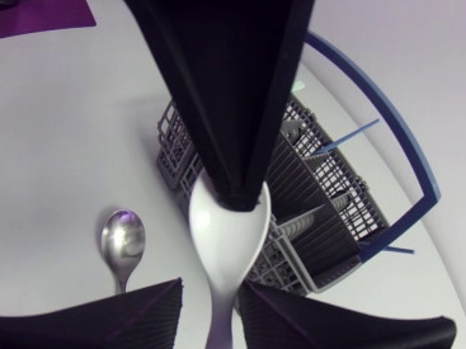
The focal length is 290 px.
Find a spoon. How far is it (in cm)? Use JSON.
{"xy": [122, 231], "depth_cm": 25.8}
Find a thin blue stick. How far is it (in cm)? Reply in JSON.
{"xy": [332, 146], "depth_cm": 29.8}
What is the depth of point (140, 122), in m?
0.368
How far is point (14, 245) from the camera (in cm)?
22.9
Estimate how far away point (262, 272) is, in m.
0.247
